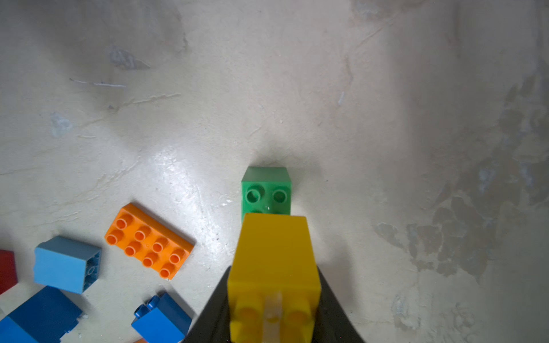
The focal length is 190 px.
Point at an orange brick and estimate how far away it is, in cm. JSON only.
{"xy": [147, 242], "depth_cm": 16.0}
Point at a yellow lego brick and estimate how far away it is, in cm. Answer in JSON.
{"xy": [273, 283], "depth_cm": 7.1}
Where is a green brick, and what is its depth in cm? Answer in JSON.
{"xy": [266, 182], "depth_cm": 12.3}
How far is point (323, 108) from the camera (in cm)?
14.9
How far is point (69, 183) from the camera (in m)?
0.16
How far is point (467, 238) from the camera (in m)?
0.18
